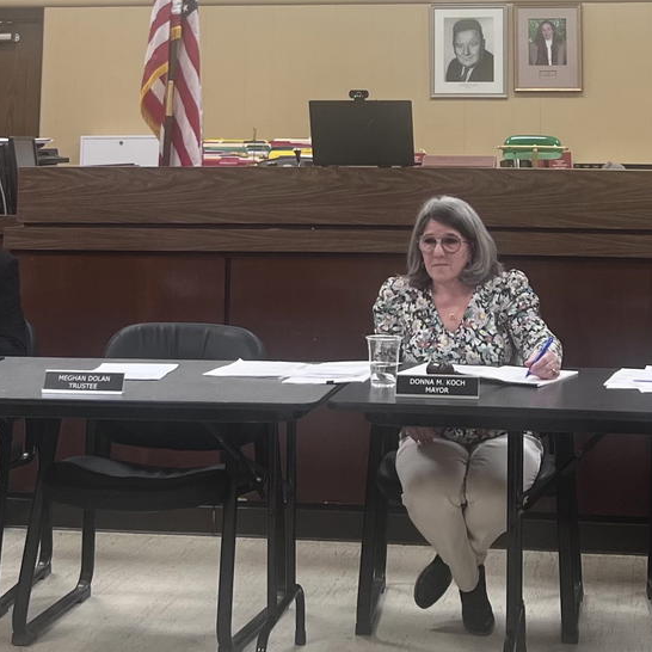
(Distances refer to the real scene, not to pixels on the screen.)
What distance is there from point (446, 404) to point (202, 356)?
1113 millimetres

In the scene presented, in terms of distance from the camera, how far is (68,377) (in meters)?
2.24

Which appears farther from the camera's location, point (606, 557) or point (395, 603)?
point (606, 557)

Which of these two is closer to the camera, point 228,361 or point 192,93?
point 228,361

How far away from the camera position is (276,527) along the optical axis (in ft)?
8.27

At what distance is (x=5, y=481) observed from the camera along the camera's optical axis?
2817mm

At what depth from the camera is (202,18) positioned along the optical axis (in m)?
6.17

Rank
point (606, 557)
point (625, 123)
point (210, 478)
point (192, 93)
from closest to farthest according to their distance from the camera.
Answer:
1. point (210, 478)
2. point (606, 557)
3. point (192, 93)
4. point (625, 123)

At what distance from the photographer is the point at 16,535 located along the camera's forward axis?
11.7ft

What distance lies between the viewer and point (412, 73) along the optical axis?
5956 mm

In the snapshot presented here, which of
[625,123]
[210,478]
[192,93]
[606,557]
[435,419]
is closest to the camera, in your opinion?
[435,419]

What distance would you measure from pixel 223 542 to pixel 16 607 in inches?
21.3

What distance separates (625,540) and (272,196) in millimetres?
1653

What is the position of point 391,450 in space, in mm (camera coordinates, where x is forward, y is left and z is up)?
(2892, -182, -349)

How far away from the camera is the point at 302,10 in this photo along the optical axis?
6077 mm

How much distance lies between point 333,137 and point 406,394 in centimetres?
160

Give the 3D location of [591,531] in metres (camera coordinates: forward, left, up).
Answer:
(3.44, -0.89, -0.69)

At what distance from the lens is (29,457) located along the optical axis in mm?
2938

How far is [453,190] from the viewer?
11.4 feet

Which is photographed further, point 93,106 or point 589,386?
point 93,106

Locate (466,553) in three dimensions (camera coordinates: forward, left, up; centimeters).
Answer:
(246, -33, -54)

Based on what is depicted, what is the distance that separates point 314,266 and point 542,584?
4.23 feet

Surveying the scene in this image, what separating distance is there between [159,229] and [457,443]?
147 centimetres
